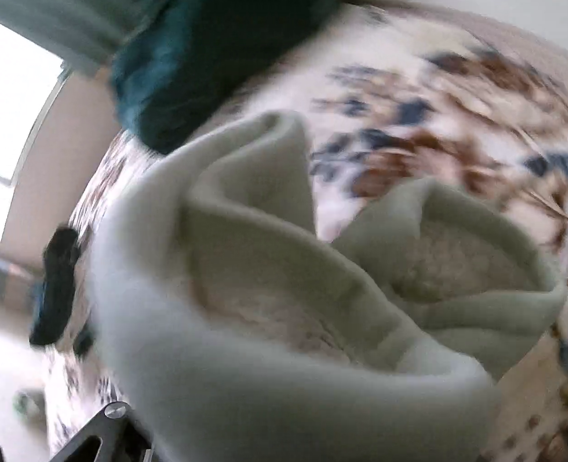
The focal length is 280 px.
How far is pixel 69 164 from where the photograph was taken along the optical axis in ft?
3.987

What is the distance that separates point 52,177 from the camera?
1.191 m

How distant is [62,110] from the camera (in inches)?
40.58

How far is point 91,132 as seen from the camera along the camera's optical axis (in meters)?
1.191

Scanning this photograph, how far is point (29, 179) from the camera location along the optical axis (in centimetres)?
111.3

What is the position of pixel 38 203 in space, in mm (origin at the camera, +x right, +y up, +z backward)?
(-1461, 218, -1214)

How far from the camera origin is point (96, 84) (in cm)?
105.2

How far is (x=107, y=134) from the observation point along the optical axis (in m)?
1.243

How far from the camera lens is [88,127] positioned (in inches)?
45.97

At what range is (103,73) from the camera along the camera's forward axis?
3.416 ft
